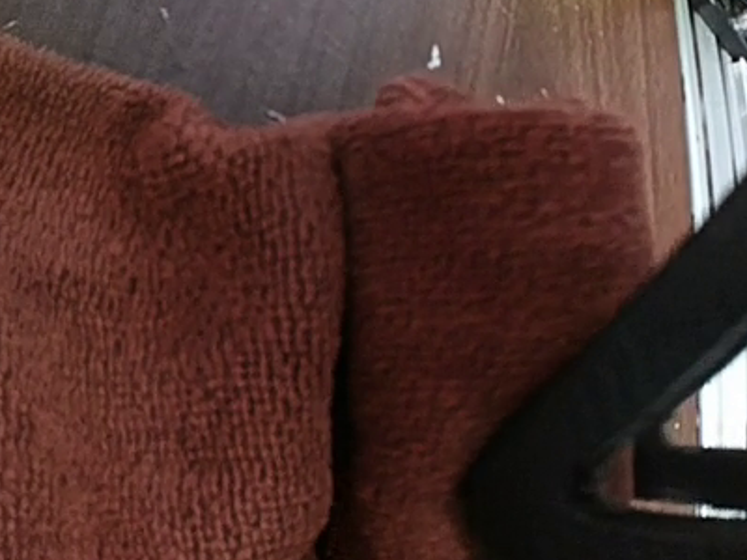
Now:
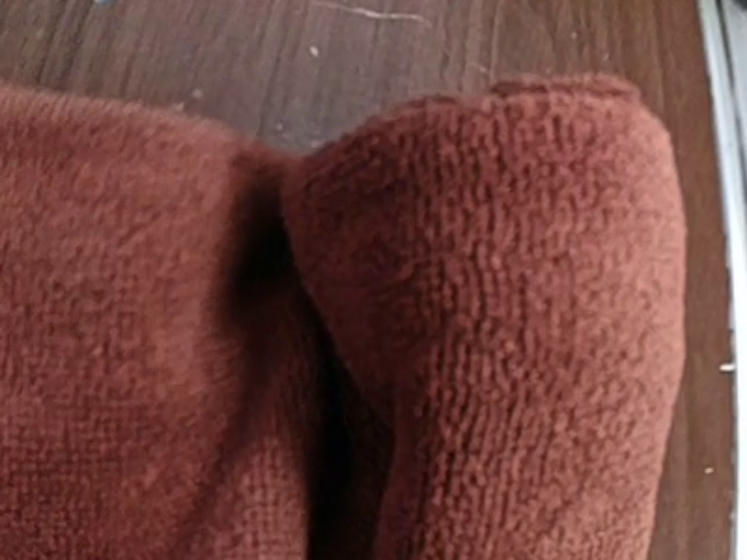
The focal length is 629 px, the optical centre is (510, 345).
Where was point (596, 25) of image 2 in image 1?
[595, 5]
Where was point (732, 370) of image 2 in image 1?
hidden
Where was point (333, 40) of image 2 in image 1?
out of view
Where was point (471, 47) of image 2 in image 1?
out of view
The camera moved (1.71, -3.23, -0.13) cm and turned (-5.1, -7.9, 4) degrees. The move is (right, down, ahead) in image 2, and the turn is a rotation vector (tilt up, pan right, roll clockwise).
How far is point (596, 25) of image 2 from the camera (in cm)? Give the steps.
Same point in image 1: (595, 5)
Lens distortion: too large to triangulate
Depth by eye ≈ 16.3 cm
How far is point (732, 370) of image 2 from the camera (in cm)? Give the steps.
Same point in image 1: hidden, so can't triangulate
Depth by eye ≈ 18.8 cm
